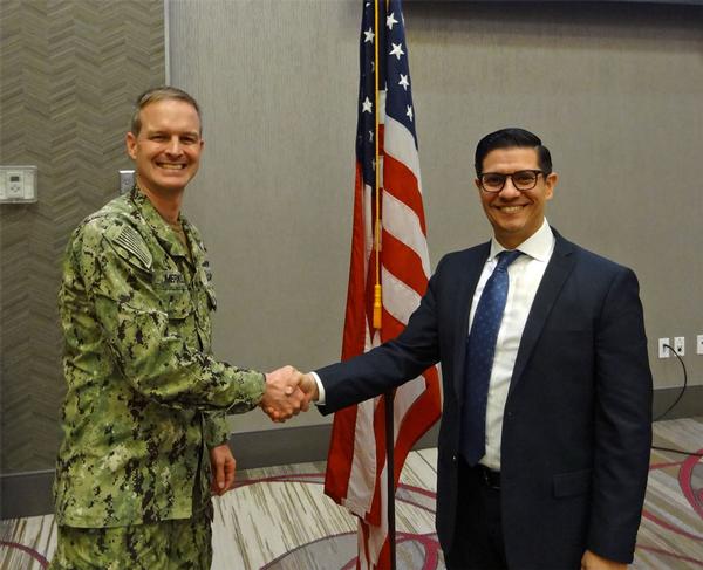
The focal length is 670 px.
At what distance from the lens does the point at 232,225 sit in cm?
330

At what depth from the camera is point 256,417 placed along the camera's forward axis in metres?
3.44

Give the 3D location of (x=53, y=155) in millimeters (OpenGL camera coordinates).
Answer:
(-1256, 548, -2824)

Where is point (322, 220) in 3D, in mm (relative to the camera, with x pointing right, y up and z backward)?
(-146, 328, -3414)

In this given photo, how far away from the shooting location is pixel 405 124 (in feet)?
7.36

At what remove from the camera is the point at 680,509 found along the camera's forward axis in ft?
9.64

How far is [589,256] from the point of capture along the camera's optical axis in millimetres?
1458

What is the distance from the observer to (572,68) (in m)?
3.69

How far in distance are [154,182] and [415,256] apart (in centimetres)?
99

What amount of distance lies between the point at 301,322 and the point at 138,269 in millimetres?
2106

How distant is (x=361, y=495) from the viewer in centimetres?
223

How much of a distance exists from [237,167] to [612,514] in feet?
7.97

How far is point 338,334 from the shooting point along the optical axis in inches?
138

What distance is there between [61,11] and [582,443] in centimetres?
264

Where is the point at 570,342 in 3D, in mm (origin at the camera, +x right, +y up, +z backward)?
(452, -119, -1388)

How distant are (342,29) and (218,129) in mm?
787

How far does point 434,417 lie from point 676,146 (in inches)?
105

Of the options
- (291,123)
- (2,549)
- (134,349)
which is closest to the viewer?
(134,349)

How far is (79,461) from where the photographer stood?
141 cm

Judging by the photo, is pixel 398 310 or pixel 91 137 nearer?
pixel 398 310

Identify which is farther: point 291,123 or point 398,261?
point 291,123

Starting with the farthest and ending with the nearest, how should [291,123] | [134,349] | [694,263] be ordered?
1. [694,263]
2. [291,123]
3. [134,349]

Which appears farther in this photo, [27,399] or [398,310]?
[27,399]
